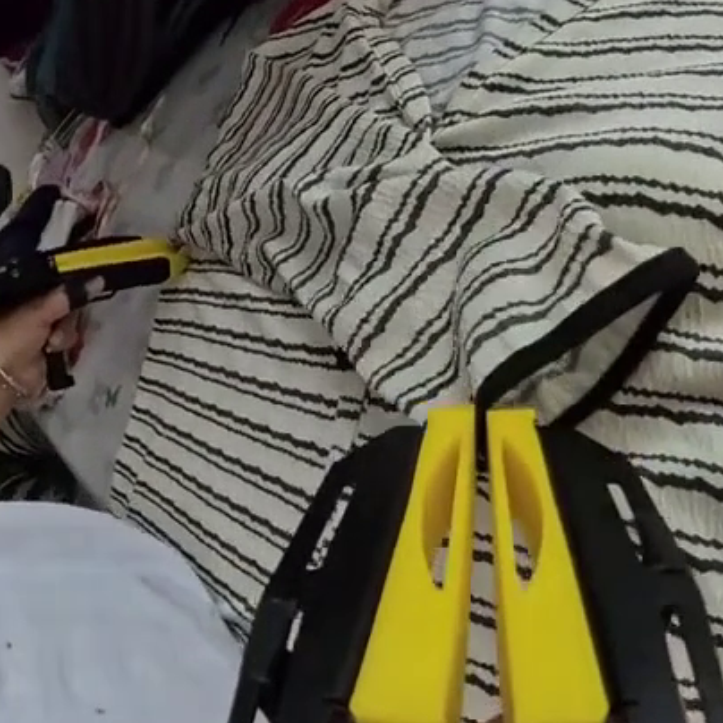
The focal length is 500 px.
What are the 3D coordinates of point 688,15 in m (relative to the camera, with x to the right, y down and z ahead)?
(0.162, -0.194, 0.197)

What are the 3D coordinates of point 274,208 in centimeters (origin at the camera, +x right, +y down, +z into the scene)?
(-6.2, -10.6, 34.6)

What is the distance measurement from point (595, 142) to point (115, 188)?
2.421 ft

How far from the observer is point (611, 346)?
0.17 meters

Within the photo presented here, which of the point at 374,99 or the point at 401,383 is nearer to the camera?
the point at 401,383

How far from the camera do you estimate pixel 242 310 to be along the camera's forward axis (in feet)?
1.27

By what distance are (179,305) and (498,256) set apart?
342mm

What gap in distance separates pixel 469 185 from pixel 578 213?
61mm

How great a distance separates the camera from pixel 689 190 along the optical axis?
16.2 centimetres

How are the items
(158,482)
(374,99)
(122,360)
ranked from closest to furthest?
(374,99) < (158,482) < (122,360)

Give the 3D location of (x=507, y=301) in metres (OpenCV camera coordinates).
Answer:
(0.060, -0.026, 0.201)

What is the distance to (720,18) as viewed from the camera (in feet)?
0.60

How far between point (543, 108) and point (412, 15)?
191mm

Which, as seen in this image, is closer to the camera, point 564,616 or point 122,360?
point 564,616

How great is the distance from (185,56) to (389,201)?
634 millimetres

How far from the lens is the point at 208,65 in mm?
609

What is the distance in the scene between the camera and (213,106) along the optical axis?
550 millimetres

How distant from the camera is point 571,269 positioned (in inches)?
7.41

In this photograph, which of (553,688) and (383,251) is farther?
(383,251)

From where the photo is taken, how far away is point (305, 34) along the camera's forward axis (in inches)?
17.25

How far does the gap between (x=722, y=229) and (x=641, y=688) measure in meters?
0.17

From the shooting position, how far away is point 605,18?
230mm

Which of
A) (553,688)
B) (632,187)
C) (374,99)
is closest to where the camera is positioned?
(553,688)
